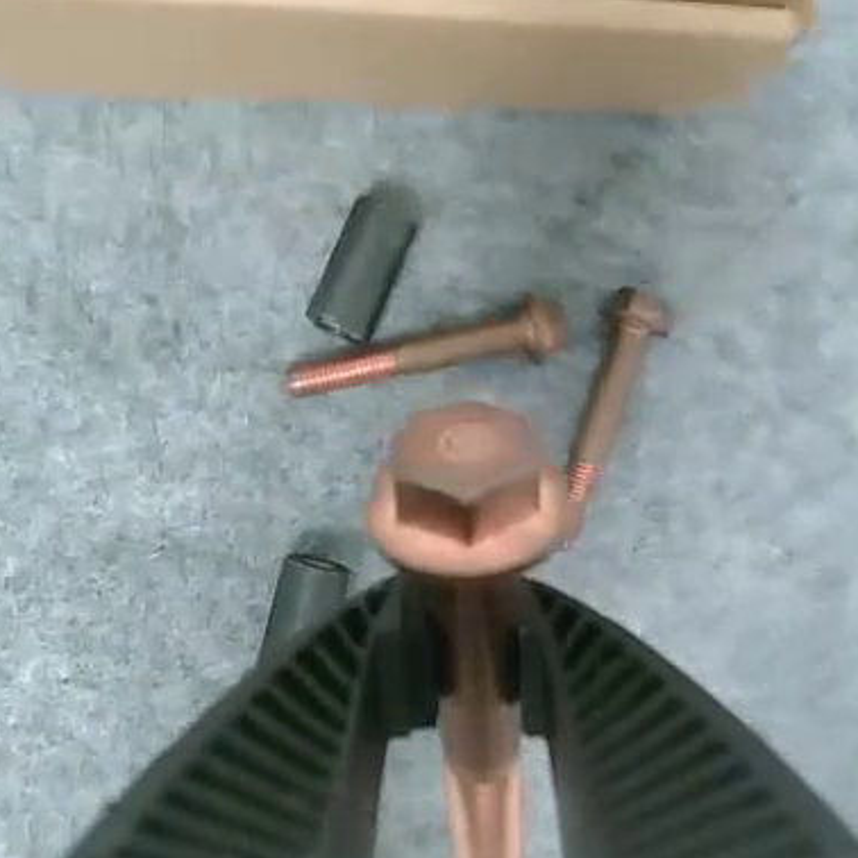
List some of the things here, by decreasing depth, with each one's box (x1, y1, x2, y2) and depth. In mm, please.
black cylinder: [259, 552, 352, 663]; 258 mm
black cylinder: [306, 184, 420, 343]; 257 mm

